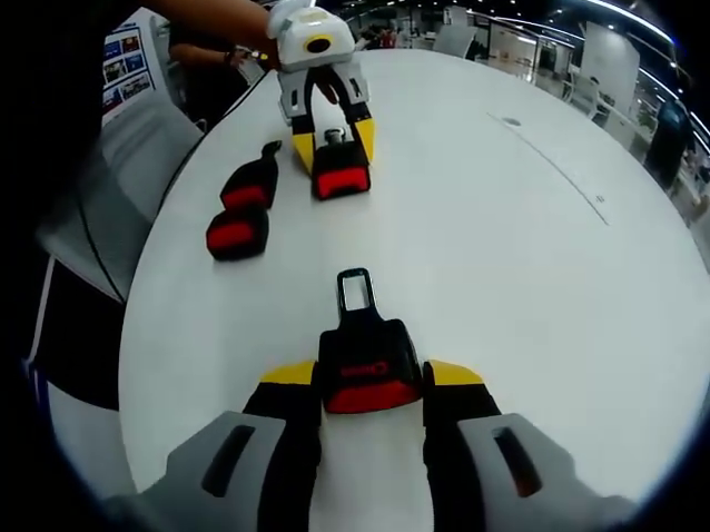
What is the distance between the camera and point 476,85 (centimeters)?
Point 476,85 sits about 47.2 centimeters away.
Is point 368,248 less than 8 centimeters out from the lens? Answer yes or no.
No
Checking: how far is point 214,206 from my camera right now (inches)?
Estimated at 9.4 inches.
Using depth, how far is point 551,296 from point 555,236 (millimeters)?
~72 millimeters
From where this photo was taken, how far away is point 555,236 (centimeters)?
I'd say 16.4 centimeters.
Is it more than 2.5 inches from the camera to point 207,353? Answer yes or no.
Yes
